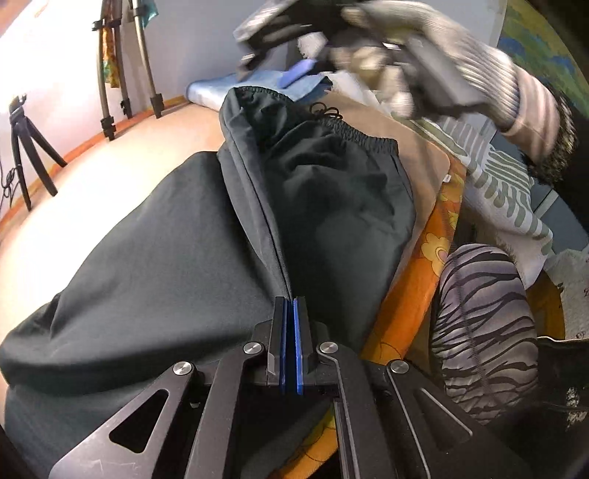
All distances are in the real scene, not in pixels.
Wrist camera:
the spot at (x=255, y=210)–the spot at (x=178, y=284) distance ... 80 mm
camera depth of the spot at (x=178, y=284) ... 153 mm
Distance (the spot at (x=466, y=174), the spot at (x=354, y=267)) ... 468 mm
